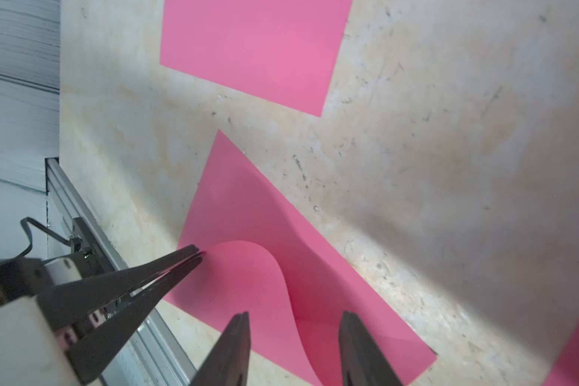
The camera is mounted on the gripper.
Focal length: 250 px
In the photo, the pink paper at [272, 270] is found to the left of the gripper.
In this image, the depth of the pink paper at [272, 270] is roughly six inches.
